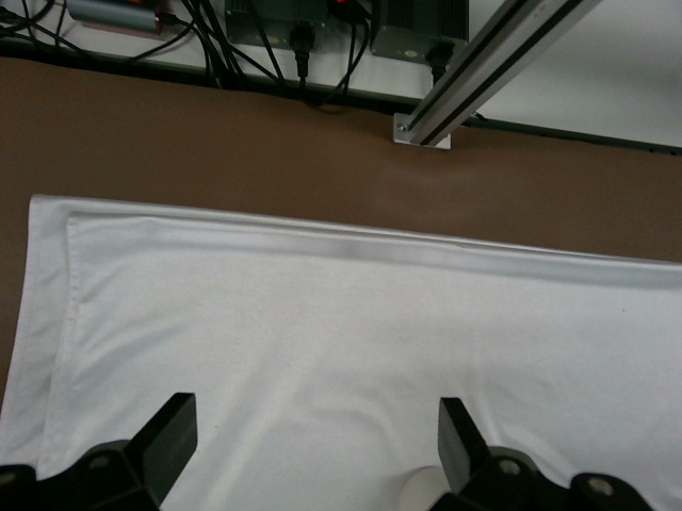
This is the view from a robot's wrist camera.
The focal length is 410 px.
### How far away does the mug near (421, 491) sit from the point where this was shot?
18.5 inches

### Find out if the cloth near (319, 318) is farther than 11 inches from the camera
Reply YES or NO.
YES

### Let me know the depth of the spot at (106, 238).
17.7 inches

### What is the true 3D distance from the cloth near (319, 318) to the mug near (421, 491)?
9.0 inches

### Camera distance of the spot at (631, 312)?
23.1 inches

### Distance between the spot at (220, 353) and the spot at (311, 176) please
9.3 inches

